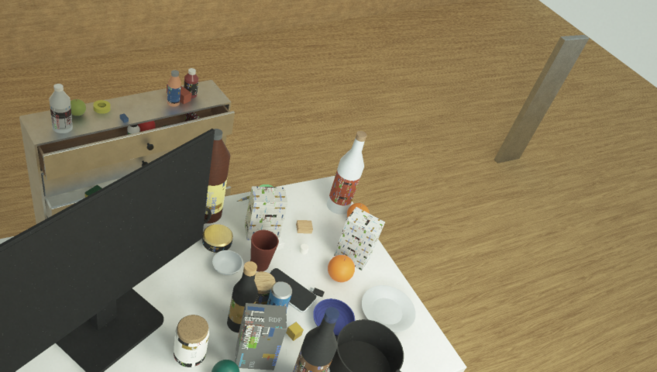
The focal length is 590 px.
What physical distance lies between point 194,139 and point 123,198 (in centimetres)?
20.0

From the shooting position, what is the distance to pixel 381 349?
1.540 meters

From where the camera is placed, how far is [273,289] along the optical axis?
1.453m

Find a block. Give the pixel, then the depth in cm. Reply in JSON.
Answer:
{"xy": [304, 226], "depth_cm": 178.9}

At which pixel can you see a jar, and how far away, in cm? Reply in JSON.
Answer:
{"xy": [190, 340], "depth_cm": 132.3}

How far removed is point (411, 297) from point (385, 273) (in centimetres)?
10.4

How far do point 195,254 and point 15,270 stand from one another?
635 millimetres

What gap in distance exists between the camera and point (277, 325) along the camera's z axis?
1.323m

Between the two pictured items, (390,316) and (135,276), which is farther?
(390,316)

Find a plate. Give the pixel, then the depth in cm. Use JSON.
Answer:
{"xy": [389, 308], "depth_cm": 165.6}

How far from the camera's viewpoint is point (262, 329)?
4.326 ft

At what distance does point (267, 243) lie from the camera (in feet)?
5.423

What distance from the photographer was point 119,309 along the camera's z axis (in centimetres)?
145.8

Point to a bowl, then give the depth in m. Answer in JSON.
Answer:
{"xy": [227, 262], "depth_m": 1.646}

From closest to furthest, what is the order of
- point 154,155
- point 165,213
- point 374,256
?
point 165,213 < point 374,256 < point 154,155

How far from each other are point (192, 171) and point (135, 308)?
40.1 cm

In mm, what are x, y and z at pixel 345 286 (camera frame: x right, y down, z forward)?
(50, 287, 1683)

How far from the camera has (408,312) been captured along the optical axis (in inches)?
64.92

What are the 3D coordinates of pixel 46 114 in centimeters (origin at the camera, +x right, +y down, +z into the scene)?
(-107.3, -27.3, 224.4)

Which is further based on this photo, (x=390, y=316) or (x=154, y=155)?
(x=154, y=155)

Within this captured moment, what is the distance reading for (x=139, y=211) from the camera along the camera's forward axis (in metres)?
1.252
